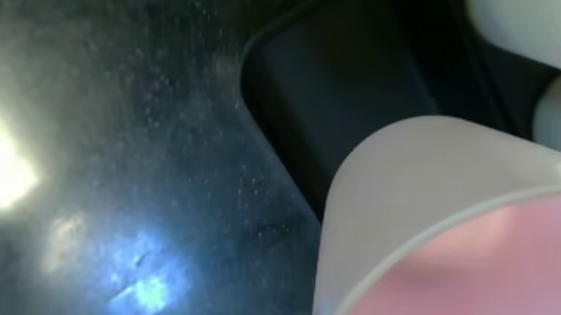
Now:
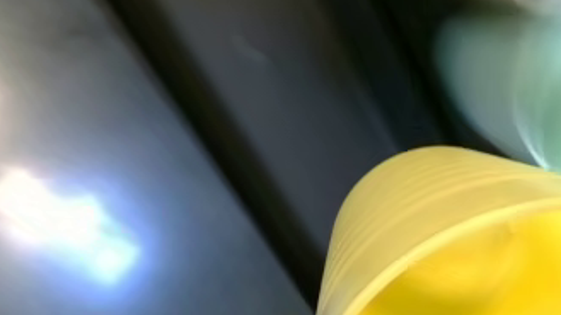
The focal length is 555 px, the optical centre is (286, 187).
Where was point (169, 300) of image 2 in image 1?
out of view
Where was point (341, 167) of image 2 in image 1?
out of view
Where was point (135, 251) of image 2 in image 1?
out of view
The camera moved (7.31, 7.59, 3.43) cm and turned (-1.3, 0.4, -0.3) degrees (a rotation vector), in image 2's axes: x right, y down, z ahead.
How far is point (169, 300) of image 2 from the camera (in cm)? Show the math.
Same point in image 1: out of view, so can't triangulate
Estimated depth ~ 26.2 cm
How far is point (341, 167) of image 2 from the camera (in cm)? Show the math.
Same point in image 1: out of view, so can't triangulate
Estimated depth ~ 25.9 cm
